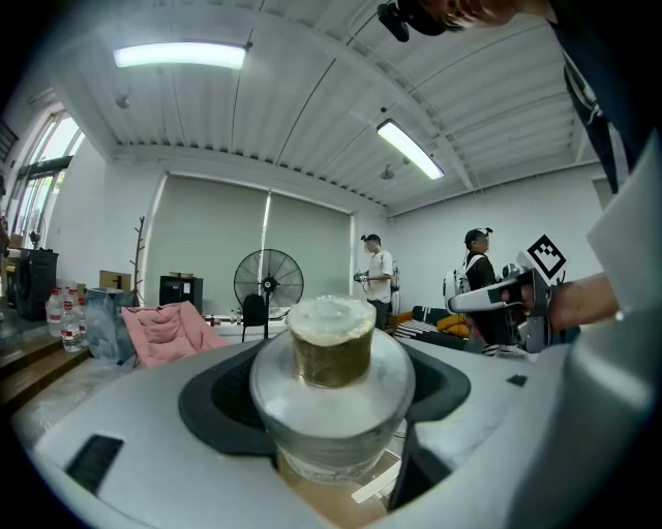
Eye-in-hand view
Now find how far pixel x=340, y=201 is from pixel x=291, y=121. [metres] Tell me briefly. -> Somewhere around 1.80 meters.
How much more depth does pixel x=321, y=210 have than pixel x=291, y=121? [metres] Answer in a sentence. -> Pixel x=321, y=210 is 1.58 meters farther back.
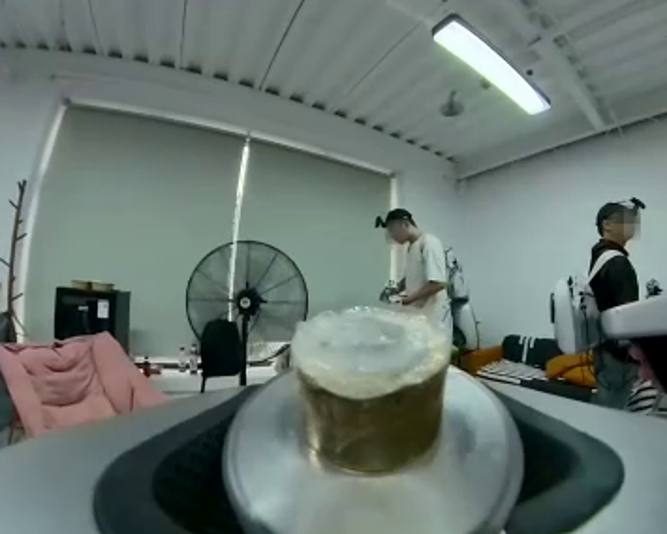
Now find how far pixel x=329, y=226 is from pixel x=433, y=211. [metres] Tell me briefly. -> Somewhere around 1.43 meters.
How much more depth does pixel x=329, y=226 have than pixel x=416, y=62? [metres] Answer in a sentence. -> Pixel x=329, y=226 is 1.13 meters farther back.
